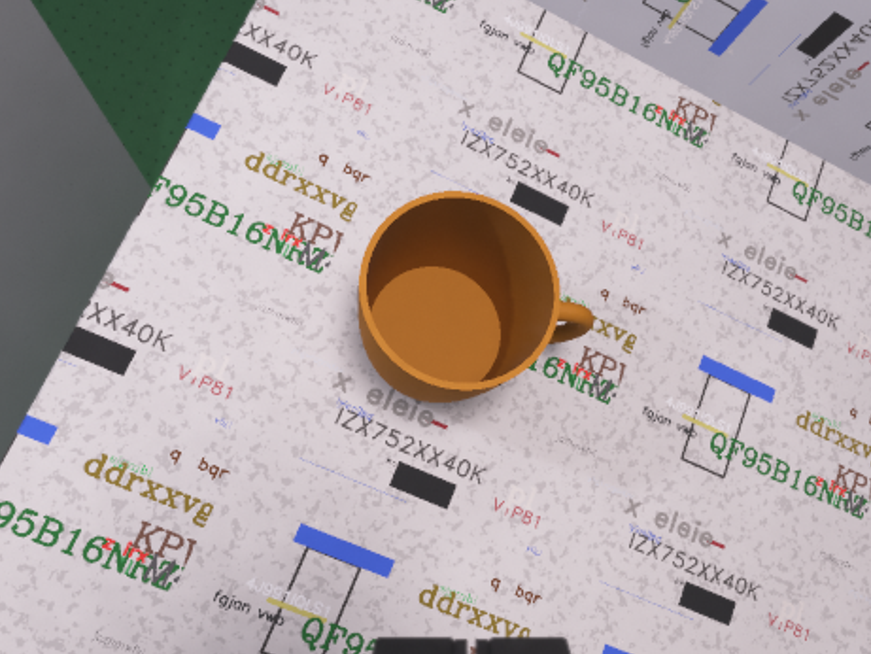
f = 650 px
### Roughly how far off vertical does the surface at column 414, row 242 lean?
about 3°

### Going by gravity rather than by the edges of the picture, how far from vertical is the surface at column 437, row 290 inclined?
about 90°

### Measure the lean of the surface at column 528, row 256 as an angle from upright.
about 1°

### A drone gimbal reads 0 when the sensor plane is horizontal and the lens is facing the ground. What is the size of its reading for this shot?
about 16°

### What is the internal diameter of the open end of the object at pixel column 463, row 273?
about 8.7cm

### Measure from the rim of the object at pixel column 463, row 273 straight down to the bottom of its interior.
about 8.6cm

